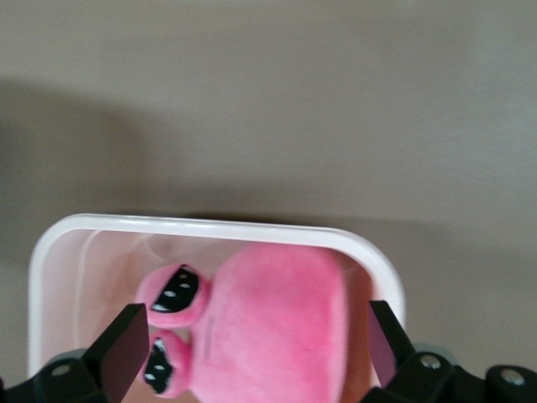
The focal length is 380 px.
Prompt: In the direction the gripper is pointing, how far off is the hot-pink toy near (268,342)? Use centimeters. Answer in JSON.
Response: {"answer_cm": 12.6}

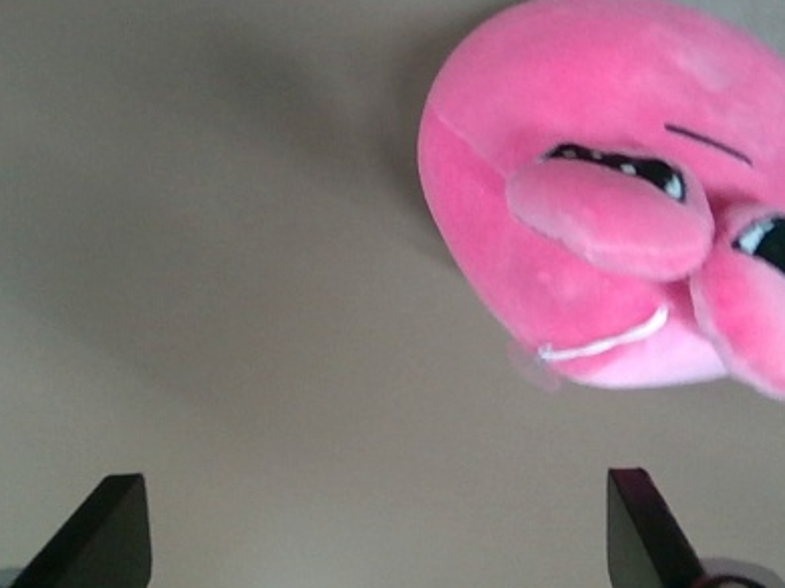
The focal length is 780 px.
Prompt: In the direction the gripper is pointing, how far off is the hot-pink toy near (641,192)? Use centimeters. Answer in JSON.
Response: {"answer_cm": 6.3}

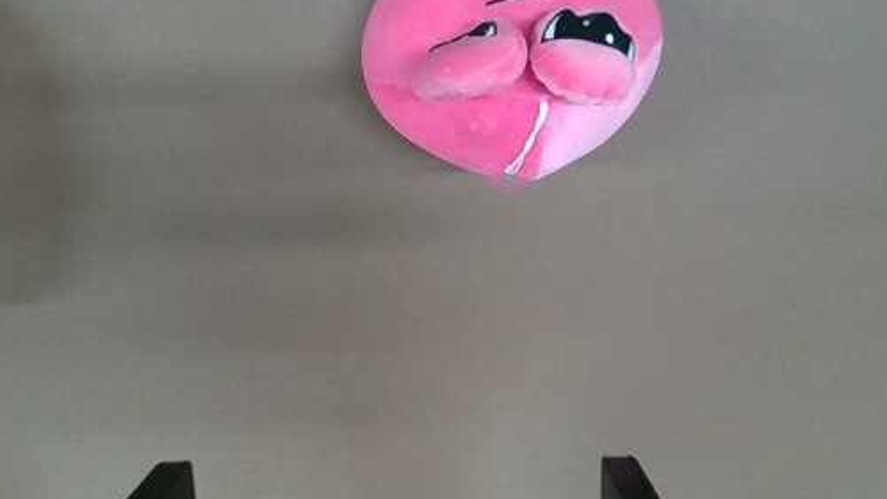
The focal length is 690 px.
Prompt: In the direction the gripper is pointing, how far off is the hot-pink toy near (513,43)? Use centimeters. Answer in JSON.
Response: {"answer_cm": 18.8}

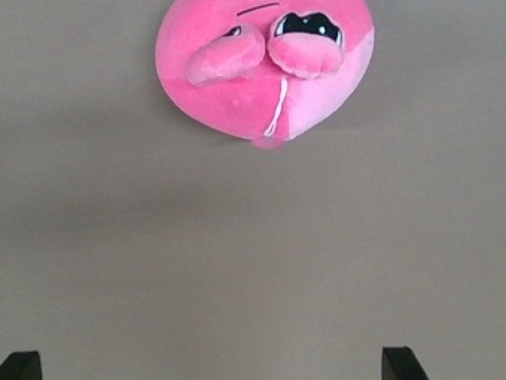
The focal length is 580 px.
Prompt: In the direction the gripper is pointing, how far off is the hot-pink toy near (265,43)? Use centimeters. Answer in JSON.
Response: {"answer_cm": 28.0}

